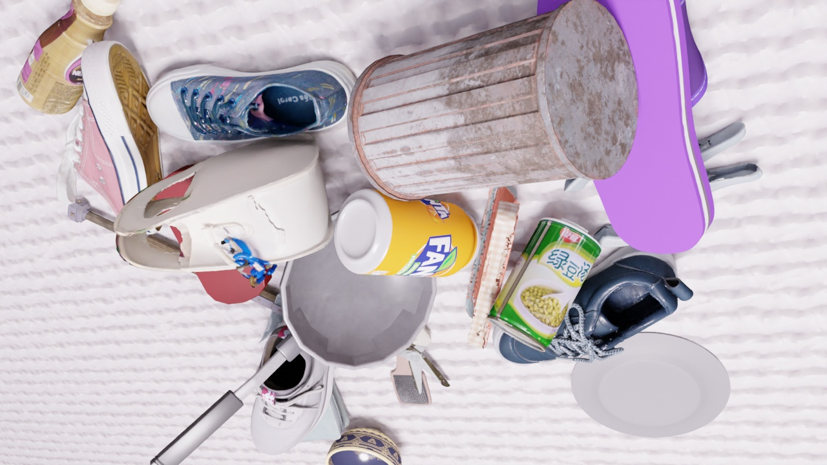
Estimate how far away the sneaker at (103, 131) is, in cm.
64.7
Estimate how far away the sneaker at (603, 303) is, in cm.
63.2
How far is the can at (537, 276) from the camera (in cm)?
59.0
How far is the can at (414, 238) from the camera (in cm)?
58.6
